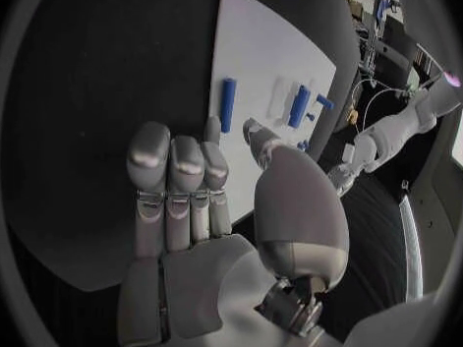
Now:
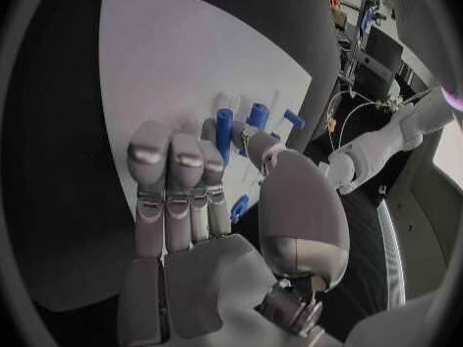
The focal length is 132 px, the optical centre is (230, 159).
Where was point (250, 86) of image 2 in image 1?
[295, 72]
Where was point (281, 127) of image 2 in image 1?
[314, 108]
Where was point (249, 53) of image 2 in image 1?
[295, 48]
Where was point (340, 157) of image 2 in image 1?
[364, 139]
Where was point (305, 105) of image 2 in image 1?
[331, 93]
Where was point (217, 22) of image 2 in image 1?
[279, 25]
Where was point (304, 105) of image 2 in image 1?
[330, 93]
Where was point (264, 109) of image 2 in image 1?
[307, 89]
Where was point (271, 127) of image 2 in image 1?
[308, 107]
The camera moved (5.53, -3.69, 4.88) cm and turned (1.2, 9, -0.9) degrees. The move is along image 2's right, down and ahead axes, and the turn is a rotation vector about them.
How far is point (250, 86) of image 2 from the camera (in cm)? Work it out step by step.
Same point in image 1: (295, 72)
Lens distortion: too large to triangulate
Depth by eye ≈ 15.8 cm
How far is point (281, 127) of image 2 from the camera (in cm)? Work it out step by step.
Same point in image 1: (314, 108)
Lens distortion: too large to triangulate
Depth by eye ≈ 28.1 cm
